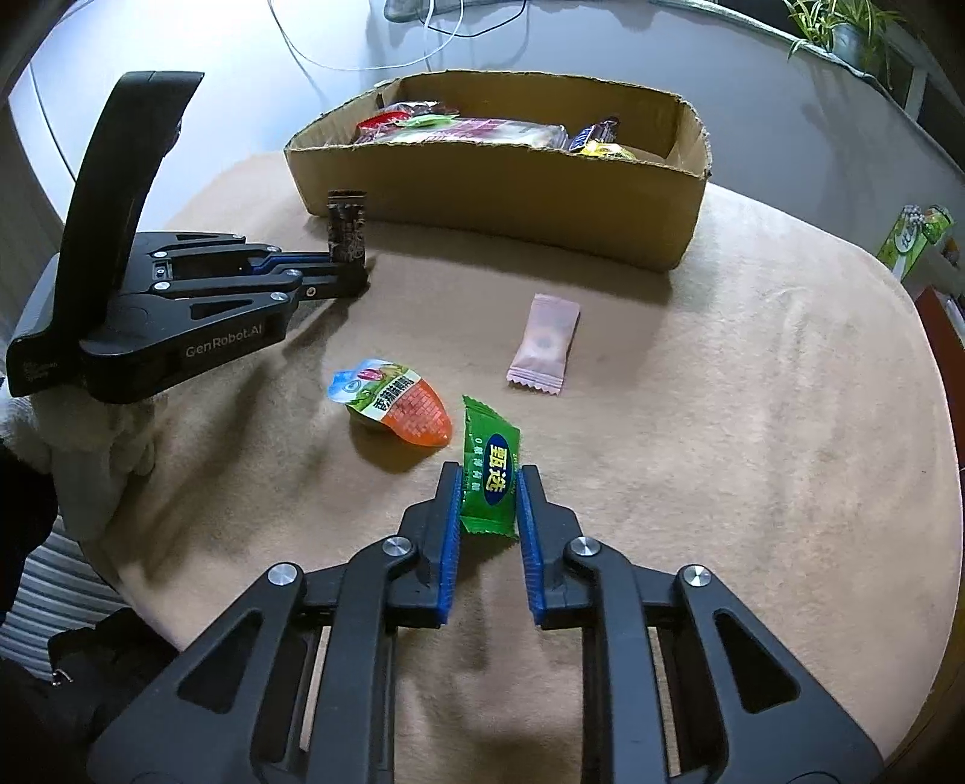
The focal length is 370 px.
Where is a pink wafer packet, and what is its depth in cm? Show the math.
Pixel: (544, 345)
Edges: (523, 337), (569, 350)
Size in pixels = √((569 − 523)² + (350 − 337)²) = 48 px
Physical size ≈ 2.1 cm
Depth = focal length × physical size ÷ size in pixels = 370 × 2.1 ÷ 48 = 16.2 cm
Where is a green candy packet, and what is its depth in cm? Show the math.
Pixel: (490, 467)
Edges: (488, 534), (492, 408)
Size in pixels = √((492 − 488)² + (534 − 408)²) = 126 px
Physical size ≈ 4.1 cm
Depth = focal length × physical size ÷ size in pixels = 370 × 4.1 ÷ 126 = 12.0 cm
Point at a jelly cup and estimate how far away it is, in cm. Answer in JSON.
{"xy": [392, 400], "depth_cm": 12.6}
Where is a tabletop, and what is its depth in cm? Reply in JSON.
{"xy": [753, 422], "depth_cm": 13.1}
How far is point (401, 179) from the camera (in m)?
0.18
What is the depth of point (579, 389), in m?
0.15
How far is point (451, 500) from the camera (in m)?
0.10
